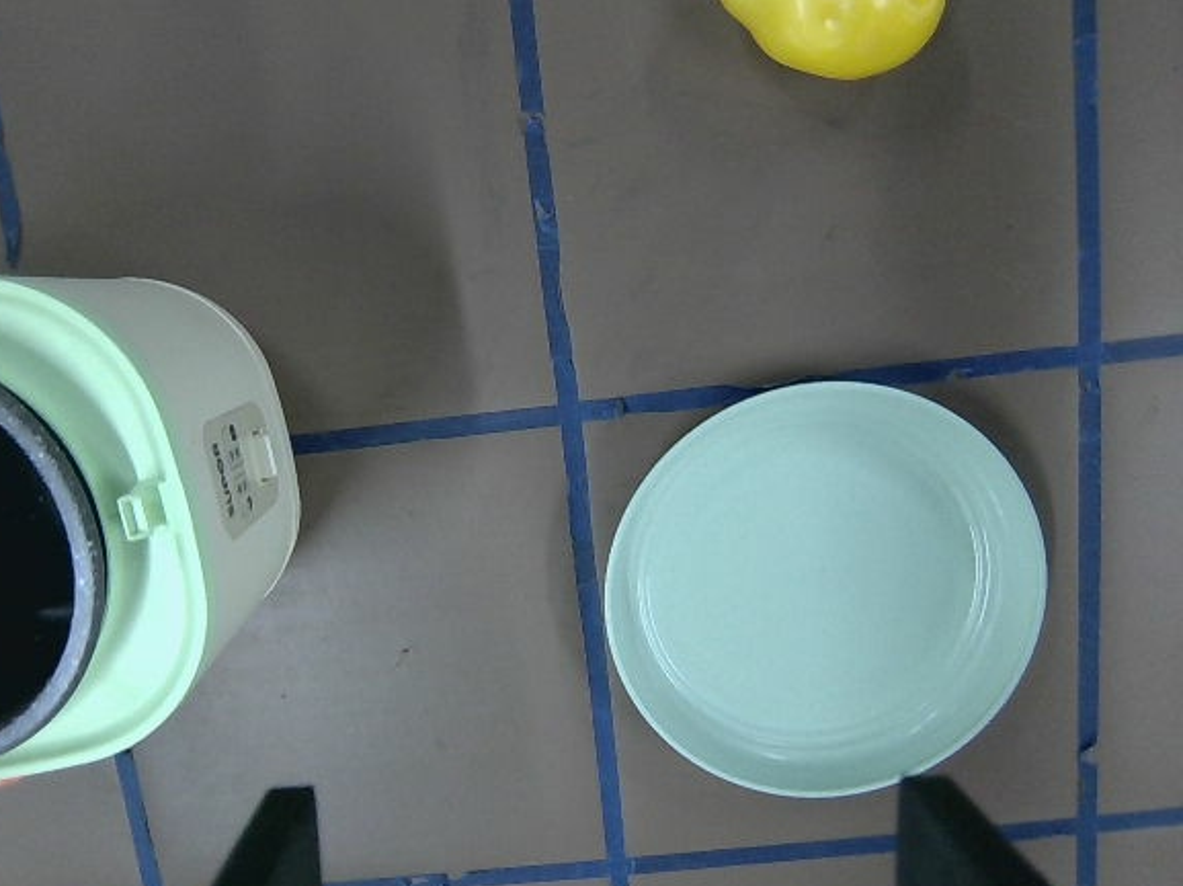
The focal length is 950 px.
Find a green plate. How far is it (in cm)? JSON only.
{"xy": [825, 589], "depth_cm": 45.1}
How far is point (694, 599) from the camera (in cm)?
45.1
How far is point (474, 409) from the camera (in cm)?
44.7
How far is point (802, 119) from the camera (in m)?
0.416
